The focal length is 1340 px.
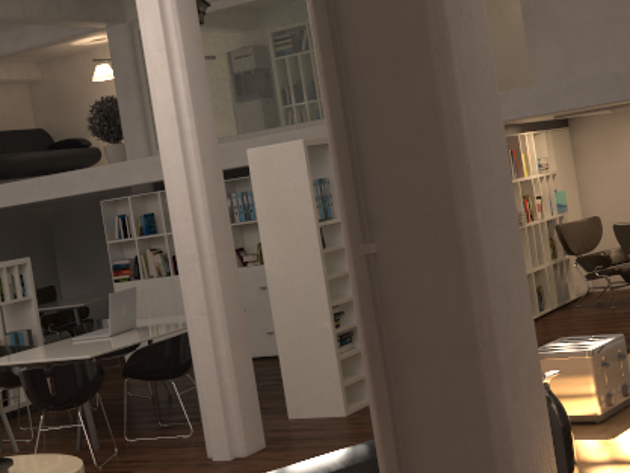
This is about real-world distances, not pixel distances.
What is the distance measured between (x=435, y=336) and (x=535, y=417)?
0.42 m

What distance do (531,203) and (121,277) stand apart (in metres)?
5.82

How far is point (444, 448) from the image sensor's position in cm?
387

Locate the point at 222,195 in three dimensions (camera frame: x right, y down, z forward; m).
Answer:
(-0.82, -0.36, 11.86)

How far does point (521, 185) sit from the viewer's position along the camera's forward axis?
1887cm

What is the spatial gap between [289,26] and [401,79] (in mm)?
14738

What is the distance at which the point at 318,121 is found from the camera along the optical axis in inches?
718

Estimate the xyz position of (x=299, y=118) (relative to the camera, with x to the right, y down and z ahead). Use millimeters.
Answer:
(-216, -1610, 18412)

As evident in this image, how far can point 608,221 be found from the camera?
20555 millimetres

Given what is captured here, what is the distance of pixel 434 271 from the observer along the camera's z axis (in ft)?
12.6

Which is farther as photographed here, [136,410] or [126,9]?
[126,9]

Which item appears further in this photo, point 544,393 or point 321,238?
point 321,238

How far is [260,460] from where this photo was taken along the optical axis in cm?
1151

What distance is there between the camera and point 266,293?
716 inches

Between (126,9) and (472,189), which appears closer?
(472,189)

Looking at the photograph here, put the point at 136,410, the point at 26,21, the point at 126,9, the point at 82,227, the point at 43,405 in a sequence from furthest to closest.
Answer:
the point at 82,227 → the point at 126,9 → the point at 26,21 → the point at 136,410 → the point at 43,405

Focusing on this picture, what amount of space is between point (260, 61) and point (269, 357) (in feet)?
13.4

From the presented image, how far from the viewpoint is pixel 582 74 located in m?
17.0

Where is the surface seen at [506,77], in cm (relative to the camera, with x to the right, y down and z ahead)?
(290, -243, 2101)

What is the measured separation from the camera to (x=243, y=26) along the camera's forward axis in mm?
18653

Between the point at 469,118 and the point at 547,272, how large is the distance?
15.6 m

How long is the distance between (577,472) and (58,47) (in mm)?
19933

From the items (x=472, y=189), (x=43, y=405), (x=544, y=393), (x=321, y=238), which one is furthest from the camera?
(x=321, y=238)
